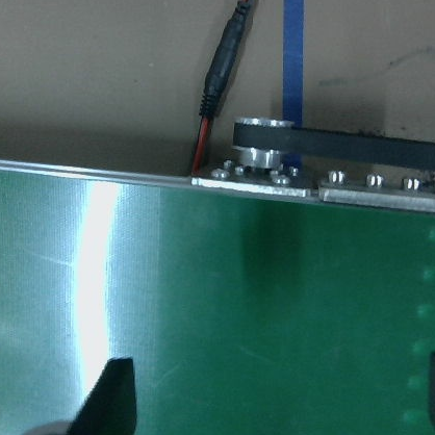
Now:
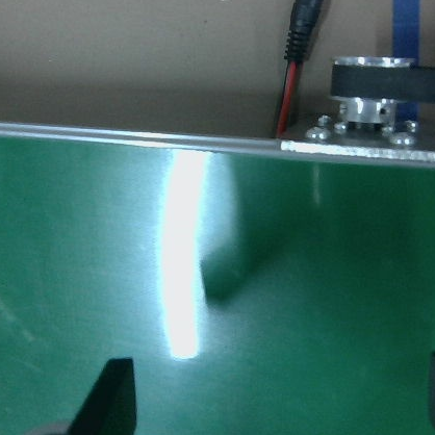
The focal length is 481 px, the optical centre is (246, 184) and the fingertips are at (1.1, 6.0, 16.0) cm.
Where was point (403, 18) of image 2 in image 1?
[290, 89]
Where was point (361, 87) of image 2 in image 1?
[255, 141]
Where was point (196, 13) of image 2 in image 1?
[127, 73]
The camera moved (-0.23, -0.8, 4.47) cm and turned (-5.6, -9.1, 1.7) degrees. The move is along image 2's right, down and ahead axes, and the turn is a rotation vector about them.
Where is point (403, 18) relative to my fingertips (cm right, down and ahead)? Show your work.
Same point in image 1: (290, 89)
Lens distortion: small
Corrected for the turn = (290, 89) rotated by (5.6, 9.1, -1.7) degrees = (367, 33)
Disparity in x = 367 - 403 = -36 px
Pixels from centre = 367 - 246 = 121 px
Depth = (focal length · move right - pixels from centre · move ahead) / disparity = (481 · (-0.23) - 121 · 4.47) / (-36) = (-110.63 - 540.87) / (-36) = -651.5 / (-36) = 18.1 cm
Right of the camera = (x - centre x) · depth / focal length = (403 - 246) · 18.1 / 481 = 5.9 cm
Down from the camera = (y - centre y) · depth / focal length = (18 - 184) · 18.1 / 481 = -6.2 cm
From the fingertips = (right, down, depth) - fingertips = (5.9, -6.2, 18.1) - (1.1, 6.0, 16.0) = (4.8, -12.2, 2.1) cm
Is that point where the fingertips would close? no
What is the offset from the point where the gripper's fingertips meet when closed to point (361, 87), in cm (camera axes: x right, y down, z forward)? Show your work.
Same point in image 1: (255, 141)
Lens distortion: small
Corrected for the turn = (255, 141) rotated by (5.6, 9.1, -1.7) degrees = (331, 90)
Disparity in x = 331 - 361 = -30 px
Pixels from centre = 331 - 246 = 85 px
Depth = (focal length · move right - pixels from centre · move ahead) / disparity = (481 · (-0.23) - 85 · 4.47) / (-30) = (-110.63 - 379.95) / (-30) = -490.58 / (-30) = 16.4 cm
Right of the camera = (x - centre x) · depth / focal length = (361 - 246) · 16.4 / 481 = 3.9 cm
Down from the camera = (y - centre y) · depth / focal length = (87 - 184) · 16.4 / 481 = -3.3 cm
From the fingertips = (right, down, depth) - fingertips = (3.9, -3.3, 16.4) - (1.1, 6.0, 16.0) = (2.8, -9.3, 0.4) cm
Is that point where the fingertips would close? no
